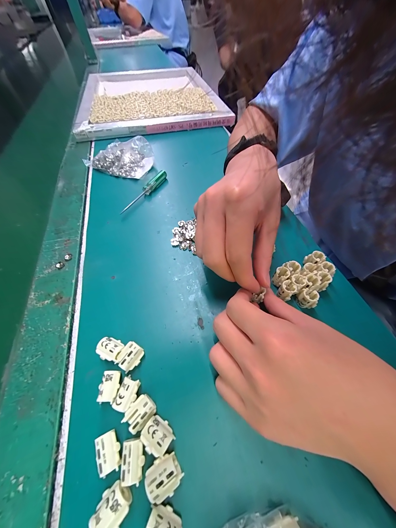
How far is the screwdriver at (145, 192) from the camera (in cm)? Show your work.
Edge pixels: (121, 214), (166, 172)
Actual size across the view ≈ 10.1 cm
Size in the image = sqrt((166 - 121)^2 + (214 - 172)^2) = 62 px
Focal length ≈ 180 px
Distance = focal length * actual size / size in the image = 180 * 10.1 / 62 = 29.3 cm
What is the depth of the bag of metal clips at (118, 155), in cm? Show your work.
Edge pixels: (84, 163), (151, 146)
Actual size across the view ≈ 13.0 cm
Size in the image = sqrt((151 - 84)^2 + (163 - 146)^2) = 69 px
Distance = focal length * actual size / size in the image = 180 * 13.0 / 69 = 33.9 cm
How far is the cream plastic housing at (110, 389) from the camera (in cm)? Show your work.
Edge pixels: (111, 370), (106, 402)
Actual size across the view ≈ 2.7 cm
Size in the image = sqrt((111 - 106)^2 + (402 - 370)^2) = 32 px
Distance = focal length * actual size / size in the image = 180 * 2.7 / 32 = 15.2 cm
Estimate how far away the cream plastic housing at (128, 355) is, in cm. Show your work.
Edge pixels: (139, 345), (120, 368)
Actual size across the view ≈ 2.7 cm
Size in the image = sqrt((139 - 120)^2 + (368 - 345)^2) = 30 px
Distance = focal length * actual size / size in the image = 180 * 2.7 / 30 = 16.2 cm
